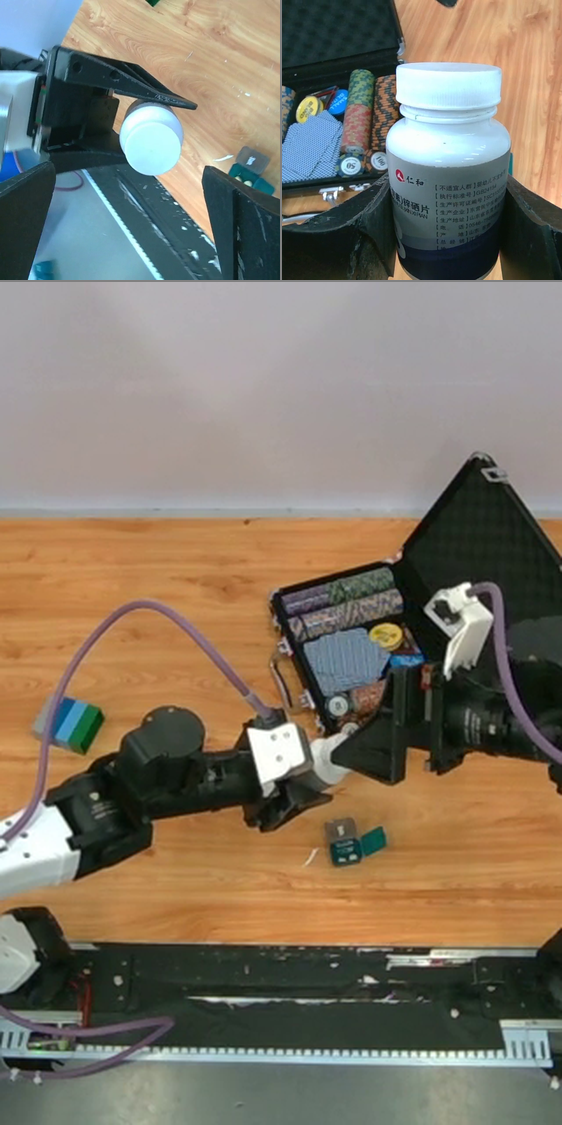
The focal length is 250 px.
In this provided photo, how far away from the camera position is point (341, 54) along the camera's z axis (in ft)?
1.458

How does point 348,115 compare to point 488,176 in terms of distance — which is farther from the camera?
point 348,115

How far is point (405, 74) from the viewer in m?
0.083

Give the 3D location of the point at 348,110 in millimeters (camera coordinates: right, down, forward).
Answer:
(-107, -43, 387)

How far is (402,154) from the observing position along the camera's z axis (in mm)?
86

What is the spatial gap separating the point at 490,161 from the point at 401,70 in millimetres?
42

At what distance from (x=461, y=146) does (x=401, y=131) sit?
22mm

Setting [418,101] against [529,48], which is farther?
[529,48]

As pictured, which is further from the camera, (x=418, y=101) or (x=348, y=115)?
(x=348, y=115)

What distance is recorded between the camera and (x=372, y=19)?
0.405m

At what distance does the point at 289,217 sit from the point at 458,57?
14.25 inches

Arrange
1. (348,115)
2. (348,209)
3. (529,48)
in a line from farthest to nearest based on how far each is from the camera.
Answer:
(529,48)
(348,115)
(348,209)

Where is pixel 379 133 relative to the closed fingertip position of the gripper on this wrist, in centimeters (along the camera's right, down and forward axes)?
(-7.5, -2.8, 21.4)

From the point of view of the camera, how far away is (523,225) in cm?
8.2

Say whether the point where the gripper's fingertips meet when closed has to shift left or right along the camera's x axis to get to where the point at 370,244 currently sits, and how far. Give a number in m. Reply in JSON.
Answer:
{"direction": "left", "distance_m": 0.032}

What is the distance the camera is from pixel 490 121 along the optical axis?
3.47 inches

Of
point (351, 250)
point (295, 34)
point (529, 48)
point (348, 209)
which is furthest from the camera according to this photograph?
point (295, 34)

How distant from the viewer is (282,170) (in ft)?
1.284

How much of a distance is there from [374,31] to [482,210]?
0.394m

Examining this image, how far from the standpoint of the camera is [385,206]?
0.097 m

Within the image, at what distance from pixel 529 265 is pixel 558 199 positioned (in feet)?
0.849

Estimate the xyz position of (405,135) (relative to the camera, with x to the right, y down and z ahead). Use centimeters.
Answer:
(-0.5, -0.1, 8.8)

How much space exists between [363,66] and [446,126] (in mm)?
383

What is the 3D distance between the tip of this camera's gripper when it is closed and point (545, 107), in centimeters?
27.1

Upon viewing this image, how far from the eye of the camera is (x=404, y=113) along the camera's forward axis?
0.088 meters

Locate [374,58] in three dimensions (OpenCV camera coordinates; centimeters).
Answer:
(-7.6, -13.4, 42.8)

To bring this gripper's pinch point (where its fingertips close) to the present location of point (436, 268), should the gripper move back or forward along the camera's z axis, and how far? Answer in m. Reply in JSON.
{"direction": "back", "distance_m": 0.050}
